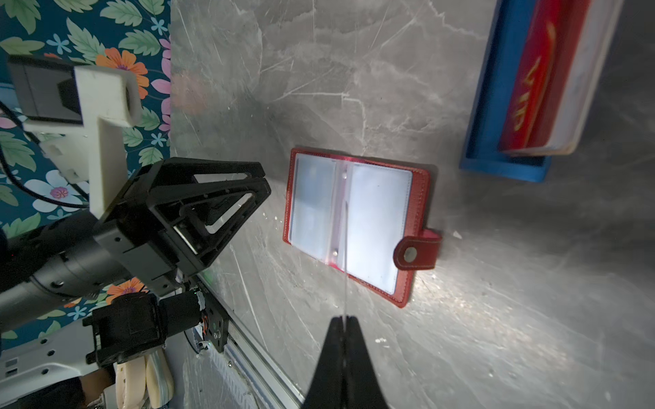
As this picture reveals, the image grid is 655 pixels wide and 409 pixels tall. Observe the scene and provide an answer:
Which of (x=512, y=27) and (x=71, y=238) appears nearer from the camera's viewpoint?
(x=512, y=27)

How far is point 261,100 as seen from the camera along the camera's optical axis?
303mm

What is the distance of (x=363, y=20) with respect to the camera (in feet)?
0.651

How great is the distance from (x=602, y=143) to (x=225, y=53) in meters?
0.440

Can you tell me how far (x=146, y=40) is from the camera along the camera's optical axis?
0.545 m

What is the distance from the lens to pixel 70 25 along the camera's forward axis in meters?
0.464

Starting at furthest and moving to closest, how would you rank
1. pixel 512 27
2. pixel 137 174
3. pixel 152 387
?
pixel 152 387 → pixel 137 174 → pixel 512 27

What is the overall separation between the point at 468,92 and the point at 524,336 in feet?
0.485

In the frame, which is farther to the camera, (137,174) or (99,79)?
(137,174)

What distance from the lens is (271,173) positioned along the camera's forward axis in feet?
0.974

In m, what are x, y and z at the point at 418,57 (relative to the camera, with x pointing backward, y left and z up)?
(-0.171, -0.056, 0.097)

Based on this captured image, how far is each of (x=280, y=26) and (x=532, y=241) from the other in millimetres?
312

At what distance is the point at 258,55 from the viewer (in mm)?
302

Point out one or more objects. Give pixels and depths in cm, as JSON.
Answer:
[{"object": "open card holder", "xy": [420, 198], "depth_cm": 17.1}]

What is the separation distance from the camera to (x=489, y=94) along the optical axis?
13.2 centimetres

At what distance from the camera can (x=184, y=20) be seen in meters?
0.463

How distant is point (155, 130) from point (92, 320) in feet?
1.454

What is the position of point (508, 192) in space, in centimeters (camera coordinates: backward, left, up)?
(-14.1, -10.1, 0.3)
